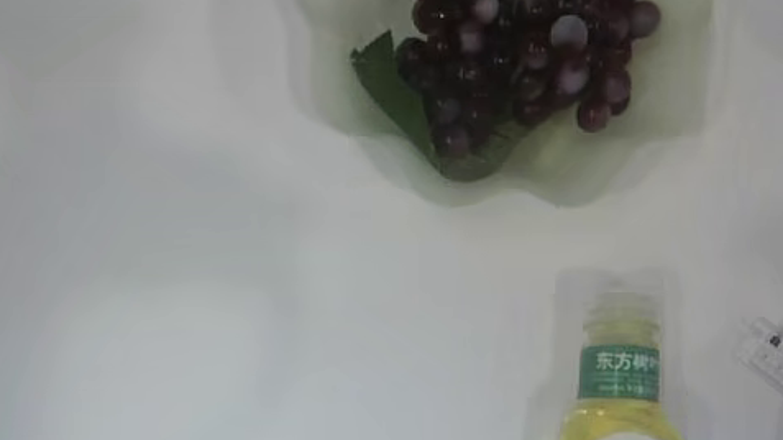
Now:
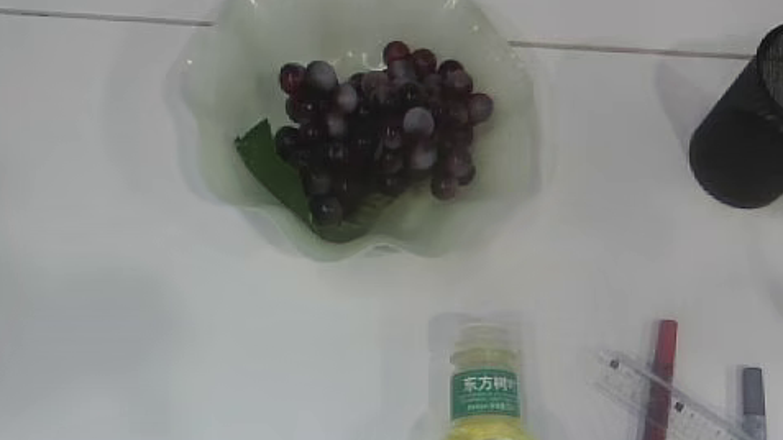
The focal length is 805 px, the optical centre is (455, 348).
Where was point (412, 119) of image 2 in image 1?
[561, 29]
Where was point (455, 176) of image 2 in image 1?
[608, 102]
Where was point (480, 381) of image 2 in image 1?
[616, 359]
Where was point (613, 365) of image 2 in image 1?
[773, 341]
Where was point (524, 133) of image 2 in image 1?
[693, 53]
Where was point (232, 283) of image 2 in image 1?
[341, 218]
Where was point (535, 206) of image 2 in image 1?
[696, 142]
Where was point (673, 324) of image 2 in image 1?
out of view
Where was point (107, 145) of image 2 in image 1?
[211, 50]
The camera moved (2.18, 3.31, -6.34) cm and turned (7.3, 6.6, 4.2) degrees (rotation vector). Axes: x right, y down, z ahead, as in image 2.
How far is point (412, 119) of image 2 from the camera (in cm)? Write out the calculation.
Match in image 1: (561, 29)
Lens distortion: small
With the camera's turn undone = (561, 29) rotated by (-7.3, -6.6, -4.2) degrees = (446, 141)
Parallax in x = 446 − 412 = 34 px
Pixels from centre = 446 − 455 = -9 px
Depth = (focal length × move right − pixels from centre × move ahead) / parallax = (805 × 2.18 − (-9) × (-6.34)) / 34 = (1754.9 − 57.06) / 34 = 1697.84 / 34 = 49.9 cm
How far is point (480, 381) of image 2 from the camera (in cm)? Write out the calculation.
Match in image 1: (616, 359)
Lens distortion: small
With the camera's turn undone = (616, 359) rotated by (-7.3, -6.6, -4.2) degrees = (526, 453)
Parallax in y = 453 − 381 = 72 px
Pixels from centre = 453 − 348 = 105 px
Depth = (focal length × move down − pixels from centre × move ahead) / parallax = (805 × 3.31 − 105 × (-6.34)) / 72 = (2664.55 − (-665.7)) / 72 = 3330.25 / 72 = 46.3 cm
